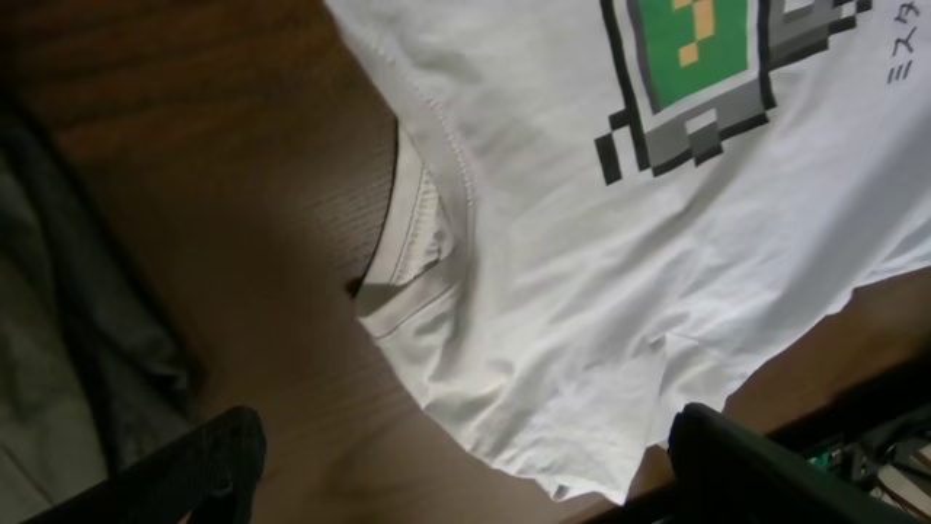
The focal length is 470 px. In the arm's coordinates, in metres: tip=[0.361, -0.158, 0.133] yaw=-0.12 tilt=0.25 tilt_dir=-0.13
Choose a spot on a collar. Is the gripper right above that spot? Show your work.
Collar: at (422, 232)
Spot straight below the gripper: (390, 203)
Error right in the image ≈ 0.014 m
Error up in the image ≈ -0.016 m
Image right, in the arm's axes = (cos(yaw), sin(yaw)) = (cos(-0.12), sin(-0.12)) = (0.993, -0.120)
Image up, in the arm's axes = (-sin(yaw), cos(yaw)) = (0.120, 0.993)
Move = error right * image right + error up * image up = 0.014 * (0.993, -0.120) + (-0.016) * (0.120, 0.993) = (0.012, -0.018) m
Target = tip + move = (0.361, -0.158) + (0.012, -0.018) = (0.373, -0.176) m
Distance to move = sqrt(0.012^2 + (-0.018)^2) = 0.022 m
Lined up (within 0.02 m)? 0.022 >= 0.02, so no
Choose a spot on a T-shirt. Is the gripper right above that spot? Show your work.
T-shirt: at (584, 291)
Spot straight below the gripper: (390, 203)
Error right in the image ≈ 0.106 m
Error up in the image ≈ -0.062 m
Image right, in the arm's axes = (cos(yaw), sin(yaw)) = (cos(-0.12), sin(-0.12)) = (0.993, -0.120)
Image up, in the arm's axes = (-sin(yaw), cos(yaw)) = (0.120, 0.993)
Move = error right * image right + error up * image up = 0.106 * (0.993, -0.120) + (-0.062) * (0.120, 0.993) = (0.098, -0.074) m
Target = tip + move = (0.361, -0.158) + (0.098, -0.074) = (0.459, -0.232) m
Distance to move = sqrt(0.098^2 + (-0.074)^2) = 0.123 m
Lined up (within 0.02 m)? 0.123 >= 0.02, so no
